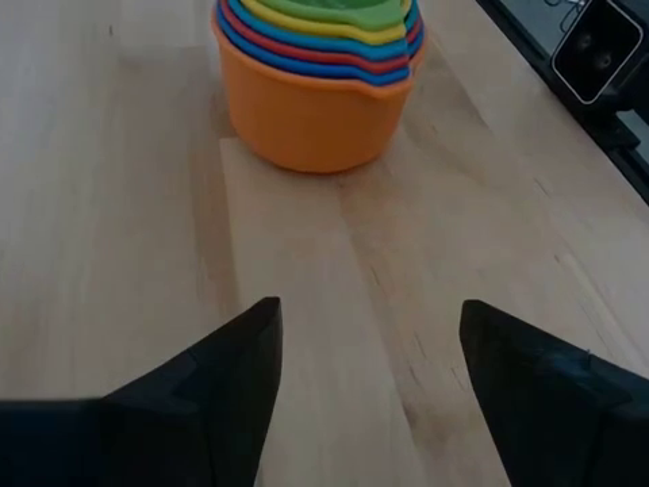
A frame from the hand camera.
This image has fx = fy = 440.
<question>what's the real distance the spot at pixel (575, 108) to the spot at pixel (80, 168)
In mm, please. No need to be exact.</question>
<answer>250 mm</answer>
<question>What's the range from the camera to the spot at pixel (526, 52)? In mm, please. No need to be exact.</question>
<answer>273 mm</answer>
<question>Identify whichever of the spot at pixel (575, 108) and the spot at pixel (80, 168) lies farther from the camera.</question>
<answer>the spot at pixel (575, 108)</answer>
